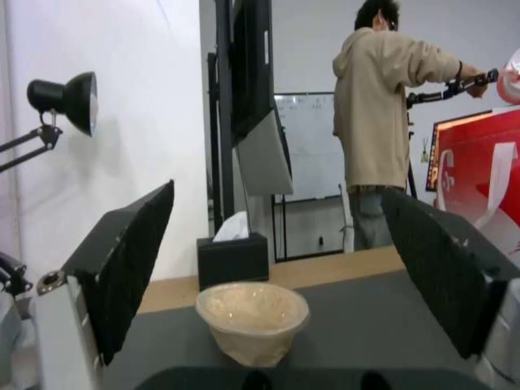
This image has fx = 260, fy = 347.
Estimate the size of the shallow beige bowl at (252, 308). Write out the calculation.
True span ~ 13.2 cm
Edge pixels: (223, 351), (269, 284)
Span in the image = sqrt((269 - 223)**2 + (351 - 284)**2) = 81 px
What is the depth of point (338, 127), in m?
1.65
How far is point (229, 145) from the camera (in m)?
1.01
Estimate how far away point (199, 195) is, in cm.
86.3
